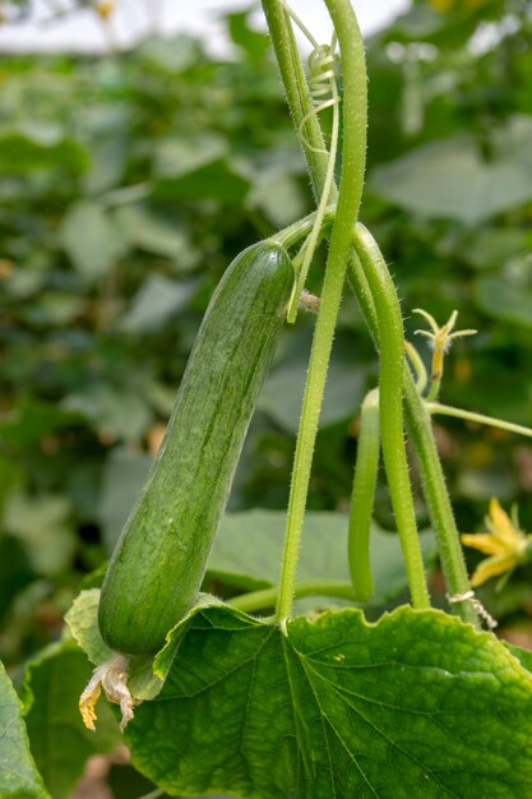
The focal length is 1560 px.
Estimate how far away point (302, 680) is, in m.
0.56
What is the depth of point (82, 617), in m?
0.59
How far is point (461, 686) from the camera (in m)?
0.53
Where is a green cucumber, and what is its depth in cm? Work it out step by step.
Location: (198, 457)
Endpoints: (125, 652), (271, 246)
Size in the image = √((271 − 125)² + (652 − 246)²) = 431 px
True size ≈ 15.5 cm
Depth = focal length × true size / size in the image = 1560 × 15.5 / 431 = 56.1 cm
